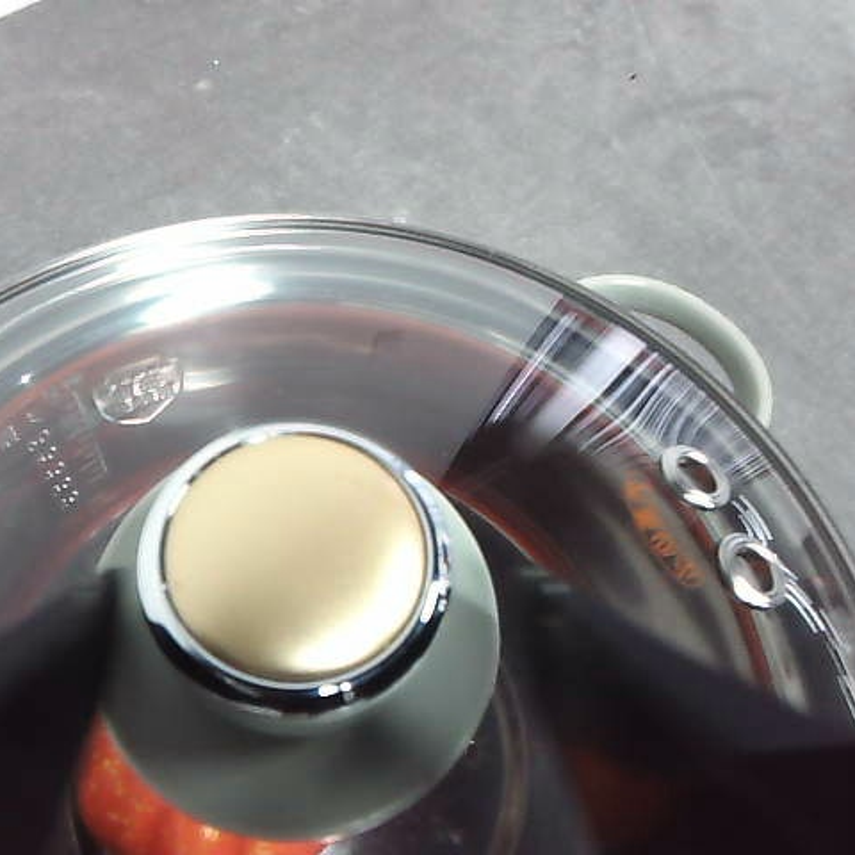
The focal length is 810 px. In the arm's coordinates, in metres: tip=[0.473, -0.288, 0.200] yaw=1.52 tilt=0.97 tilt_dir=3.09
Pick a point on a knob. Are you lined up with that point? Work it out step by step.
Knob: at (293, 558)
Going straight down, the gripper lands at: (318, 591)
Error right in the picture ≈ -0.004 m
Error up in the picture ≈ 0.000 m
Picture right, in the arm's axes = (cos(yaw), sin(yaw)) = (cos(1.52), sin(1.52)) = (0.051, 0.999)
Picture up, in the arm's axes = (-sin(yaw), cos(yaw)) = (-0.999, 0.051)
Move = error right · picture right + error up · picture up = -0.004 · (0.051, 0.999) + 0.000 · (-0.999, 0.051) = (0.000, -0.004) m
Target = tip + move = (0.473, -0.288) + (0.000, -0.004) = (0.473, -0.292) m
Length of the move = √(0.000² + (-0.004)²) = 0.004 m
Lined up (within 0.02 m)? 0.004 < 0.02, so yes
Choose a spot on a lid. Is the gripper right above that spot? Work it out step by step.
Lid: at (273, 341)
Going straight down, the gripper lands at: (318, 591)
Error right in the picture ≈ -0.013 m
Error up in the picture ≈ 0.094 m
Picture right, in the arm's axes = (cos(yaw), sin(yaw)) = (cos(1.52), sin(1.52)) = (0.051, 0.999)
Picture up, in the arm's axes = (-sin(yaw), cos(yaw)) = (-0.999, 0.051)
Move = error right · picture right + error up · picture up = -0.013 · (0.051, 0.999) + 0.094 · (-0.999, 0.051) = (-0.095, -0.008) m
Target = tip + move = (0.473, -0.288) + (-0.095, -0.008) = (0.378, -0.296) m
Length of the move = √((-0.095)² + (-0.008)²) = 0.095 m
Lined up (within 0.02 m)? 0.095 ≥ 0.02, so no
